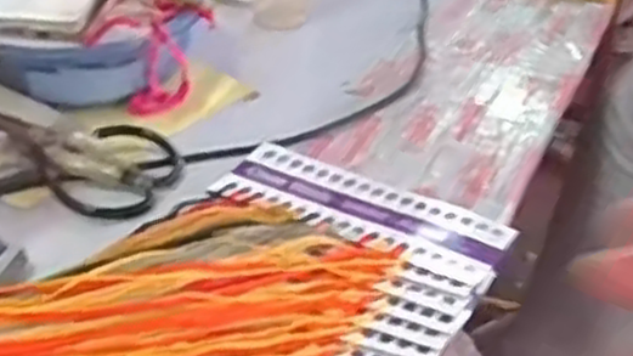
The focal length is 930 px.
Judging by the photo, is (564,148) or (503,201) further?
(564,148)

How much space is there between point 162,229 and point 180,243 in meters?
0.033

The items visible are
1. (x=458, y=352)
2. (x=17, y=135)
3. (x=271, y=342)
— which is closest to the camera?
(x=271, y=342)

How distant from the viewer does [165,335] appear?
0.609 metres

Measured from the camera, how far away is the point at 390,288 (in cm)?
67.0

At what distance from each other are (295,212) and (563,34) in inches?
17.06

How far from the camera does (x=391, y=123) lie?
86.0 cm

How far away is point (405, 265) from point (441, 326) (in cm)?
6.4

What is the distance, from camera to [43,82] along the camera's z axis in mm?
839

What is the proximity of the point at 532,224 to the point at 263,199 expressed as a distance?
990 millimetres

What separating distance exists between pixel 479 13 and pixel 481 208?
354 millimetres

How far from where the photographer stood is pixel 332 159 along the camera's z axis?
81.5 centimetres

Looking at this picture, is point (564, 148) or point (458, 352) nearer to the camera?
point (458, 352)

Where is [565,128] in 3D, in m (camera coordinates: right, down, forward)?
(0.491, -0.098, 1.811)

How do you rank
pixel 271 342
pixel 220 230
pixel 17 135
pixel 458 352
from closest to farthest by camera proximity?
pixel 271 342 → pixel 220 230 → pixel 17 135 → pixel 458 352

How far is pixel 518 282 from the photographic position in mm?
1627

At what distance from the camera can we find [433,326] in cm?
64.1

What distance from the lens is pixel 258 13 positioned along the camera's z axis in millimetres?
1035

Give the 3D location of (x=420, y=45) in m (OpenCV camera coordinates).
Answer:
(0.111, -0.140, 0.983)

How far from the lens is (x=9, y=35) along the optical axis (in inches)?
31.86

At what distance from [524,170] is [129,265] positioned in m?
0.342

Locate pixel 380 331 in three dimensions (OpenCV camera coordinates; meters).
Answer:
(0.044, 0.105, 0.638)

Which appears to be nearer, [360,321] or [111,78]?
[360,321]
